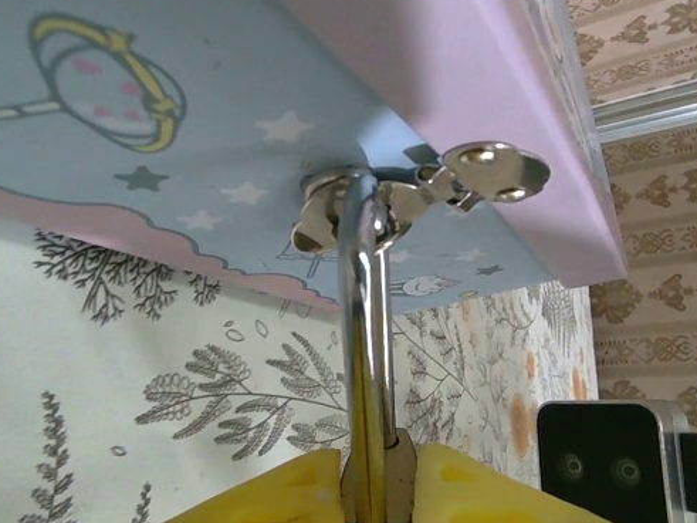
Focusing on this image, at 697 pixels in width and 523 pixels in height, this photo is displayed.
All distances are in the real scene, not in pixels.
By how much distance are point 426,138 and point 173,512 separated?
0.09 m

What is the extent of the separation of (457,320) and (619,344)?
516 millimetres

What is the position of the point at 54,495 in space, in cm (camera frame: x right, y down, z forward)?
(-5.0, 4.0, 9.5)

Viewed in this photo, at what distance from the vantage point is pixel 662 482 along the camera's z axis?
6.00 inches

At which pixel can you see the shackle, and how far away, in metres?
(366, 331), 0.072 metres

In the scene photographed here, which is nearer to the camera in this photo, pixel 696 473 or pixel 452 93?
pixel 452 93

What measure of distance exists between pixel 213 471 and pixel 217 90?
0.09 m

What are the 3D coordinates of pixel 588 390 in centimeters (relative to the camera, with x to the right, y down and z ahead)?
(25.6, 13.7, 57.5)

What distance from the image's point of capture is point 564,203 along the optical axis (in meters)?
0.09

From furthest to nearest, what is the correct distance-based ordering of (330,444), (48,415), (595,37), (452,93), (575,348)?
(595,37) → (575,348) → (330,444) → (48,415) → (452,93)

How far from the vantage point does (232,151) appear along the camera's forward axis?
77mm

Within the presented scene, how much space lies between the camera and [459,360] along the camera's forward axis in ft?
0.87

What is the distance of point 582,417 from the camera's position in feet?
0.56

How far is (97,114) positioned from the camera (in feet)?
0.22

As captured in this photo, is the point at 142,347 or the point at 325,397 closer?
the point at 142,347

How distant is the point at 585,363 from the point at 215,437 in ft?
1.77

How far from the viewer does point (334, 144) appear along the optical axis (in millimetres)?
76

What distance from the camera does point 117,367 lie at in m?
0.11
